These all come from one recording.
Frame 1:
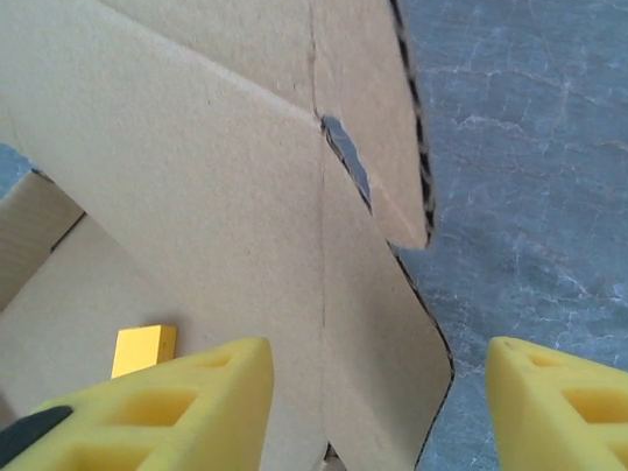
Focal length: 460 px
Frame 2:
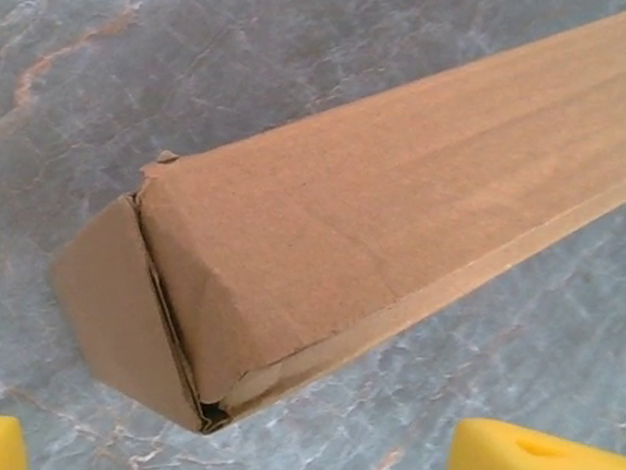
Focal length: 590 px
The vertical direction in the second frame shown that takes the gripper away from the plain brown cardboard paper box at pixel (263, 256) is down.
